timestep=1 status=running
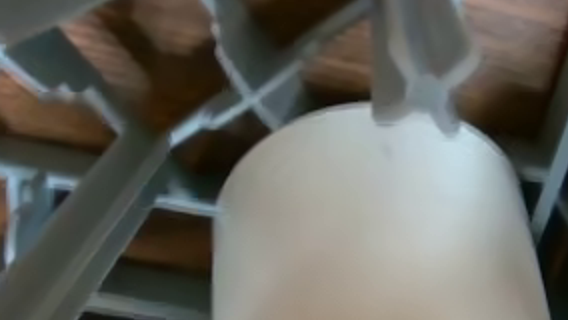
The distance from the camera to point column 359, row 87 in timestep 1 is 6 inches.
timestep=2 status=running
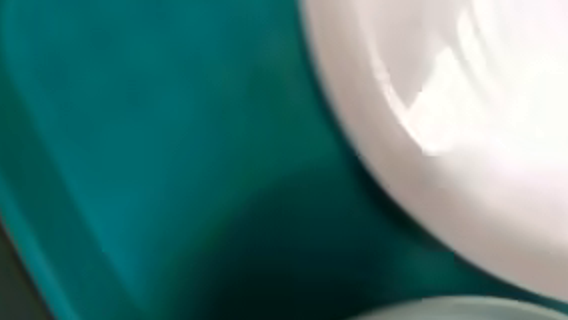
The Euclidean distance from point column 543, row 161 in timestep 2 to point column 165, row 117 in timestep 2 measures 4 inches.
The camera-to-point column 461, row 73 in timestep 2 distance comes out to 7 inches.
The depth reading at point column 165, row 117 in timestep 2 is 8 inches.
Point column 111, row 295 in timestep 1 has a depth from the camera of 7 inches.
